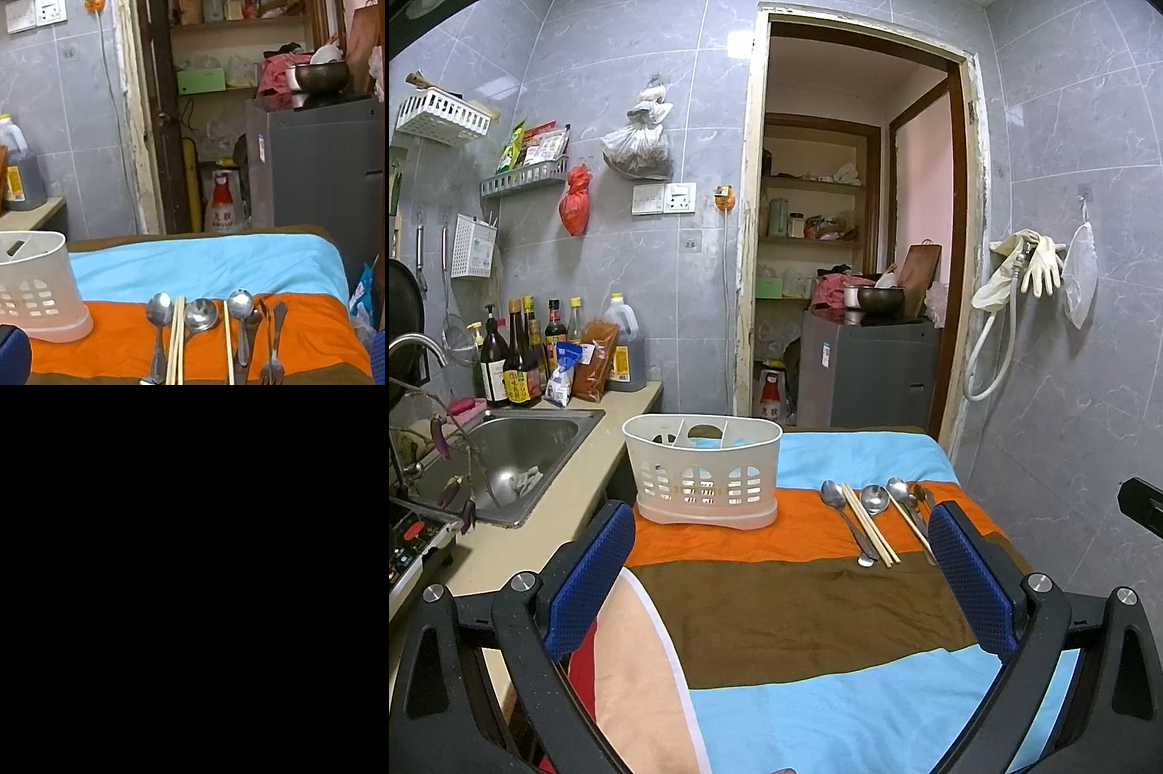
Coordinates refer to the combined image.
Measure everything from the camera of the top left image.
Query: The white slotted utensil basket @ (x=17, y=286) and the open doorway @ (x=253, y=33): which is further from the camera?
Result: open doorway
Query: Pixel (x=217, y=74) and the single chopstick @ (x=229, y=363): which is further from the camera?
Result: pixel (x=217, y=74)
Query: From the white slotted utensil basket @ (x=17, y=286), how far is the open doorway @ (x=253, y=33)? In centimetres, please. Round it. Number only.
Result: 206
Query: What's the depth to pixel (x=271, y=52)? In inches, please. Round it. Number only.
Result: 83
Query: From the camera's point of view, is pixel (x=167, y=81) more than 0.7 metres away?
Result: Yes
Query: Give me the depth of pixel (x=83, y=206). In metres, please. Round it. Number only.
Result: 1.07
